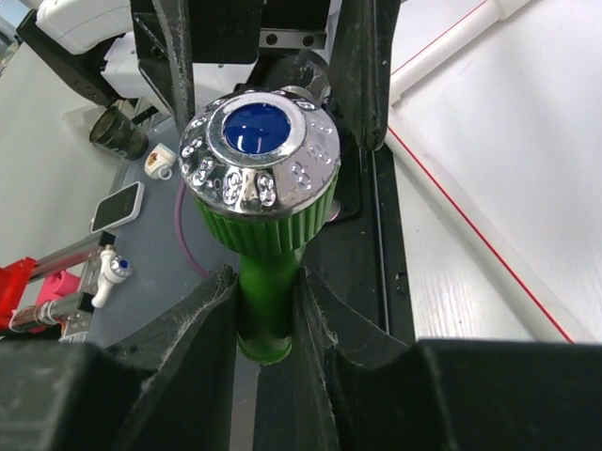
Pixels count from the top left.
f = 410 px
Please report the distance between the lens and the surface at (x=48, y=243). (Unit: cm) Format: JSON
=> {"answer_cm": 209.4}
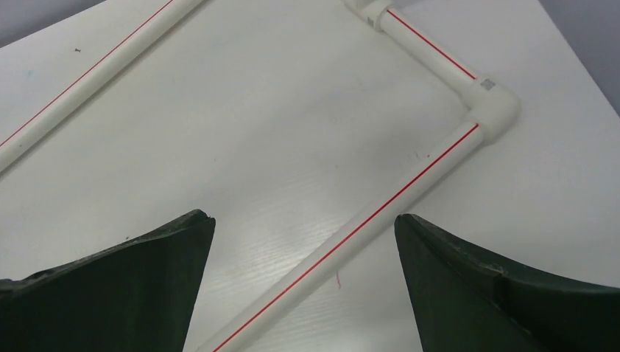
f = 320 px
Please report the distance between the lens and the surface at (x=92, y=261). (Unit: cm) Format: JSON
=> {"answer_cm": 8.1}
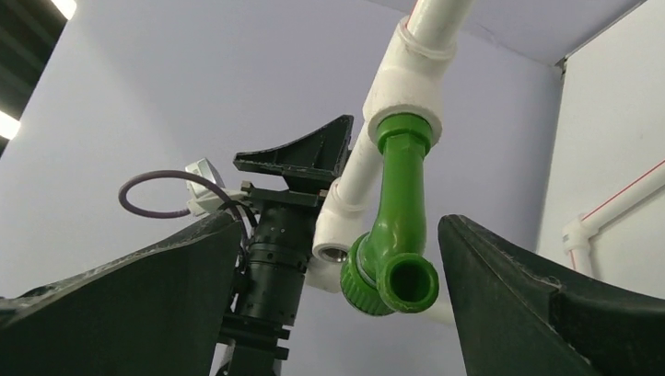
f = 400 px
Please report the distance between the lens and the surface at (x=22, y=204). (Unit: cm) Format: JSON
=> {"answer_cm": 64.5}
